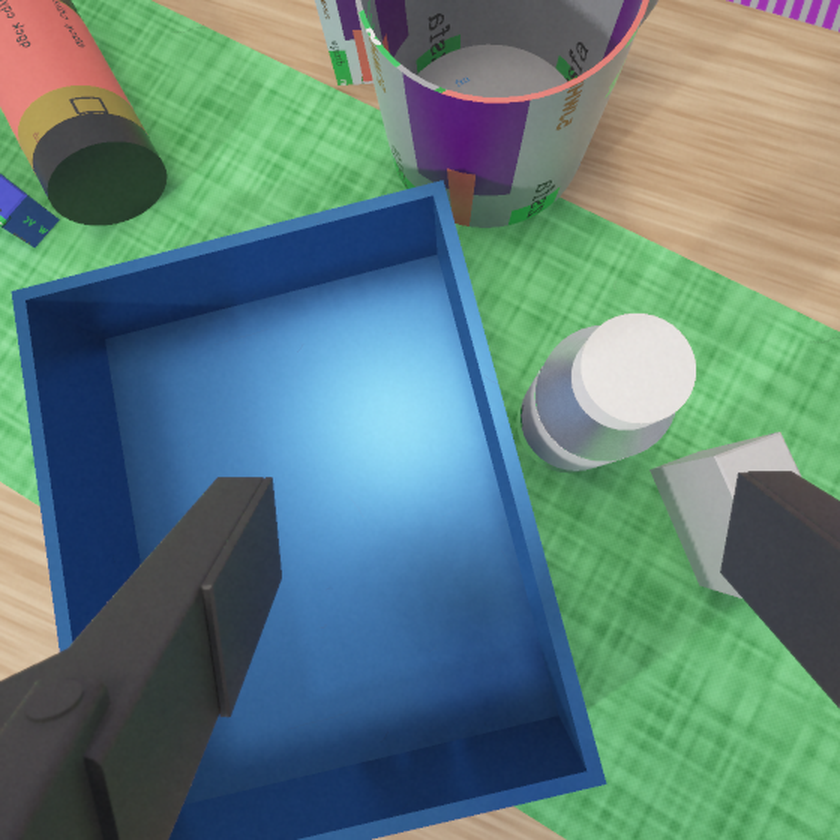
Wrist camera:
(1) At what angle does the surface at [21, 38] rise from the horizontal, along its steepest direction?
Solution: approximately 7°
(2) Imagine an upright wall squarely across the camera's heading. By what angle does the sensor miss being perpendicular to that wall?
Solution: approximately 9°
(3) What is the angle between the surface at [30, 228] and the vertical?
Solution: approximately 0°
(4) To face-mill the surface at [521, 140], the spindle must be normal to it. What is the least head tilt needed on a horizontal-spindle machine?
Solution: approximately 2°
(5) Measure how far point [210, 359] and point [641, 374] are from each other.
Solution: approximately 18.7 centimetres
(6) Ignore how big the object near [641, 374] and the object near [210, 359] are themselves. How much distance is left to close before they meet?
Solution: approximately 1.0 centimetres
